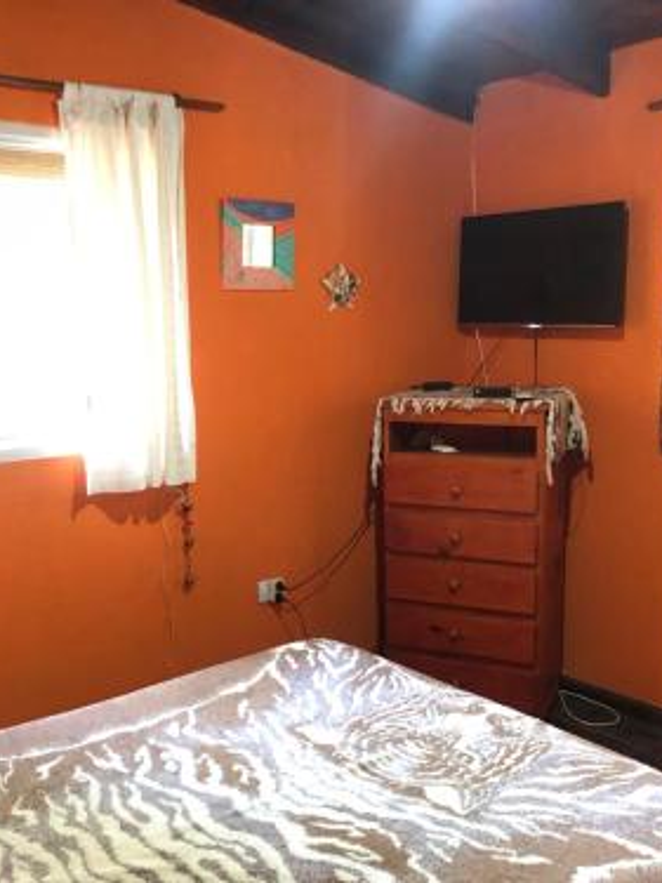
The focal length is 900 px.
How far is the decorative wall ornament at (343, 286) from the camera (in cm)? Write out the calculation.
Edge pixels: (340, 263), (340, 309)
Actual size ≈ 18.6 cm
Size in the image = 309 − 263 = 46 px
Distance = focal length × actual size / size in the image = 900 × 18.6 / 46 = 363.9 cm
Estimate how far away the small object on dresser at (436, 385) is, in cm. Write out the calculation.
Edge pixels: (417, 386), (455, 386)
Actual size ≈ 15.6 cm
Size in the image = 455 − 417 = 38 px
Distance = focal length × actual size / size in the image = 900 × 15.6 / 38 = 369.5 cm
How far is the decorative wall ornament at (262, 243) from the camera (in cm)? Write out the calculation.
Edge pixels: (257, 198), (257, 290)
Actual size ≈ 34.1 cm
Size in the image = 290 − 198 = 92 px
Distance = focal length × actual size / size in the image = 900 × 34.1 / 92 = 333.6 cm
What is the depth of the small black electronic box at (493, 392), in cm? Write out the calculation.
Edge pixels: (472, 392), (514, 392)
Actual size ≈ 16.0 cm
Size in the image = 514 − 472 = 42 px
Distance = focal length × actual size / size in the image = 900 × 16.0 / 42 = 342.9 cm
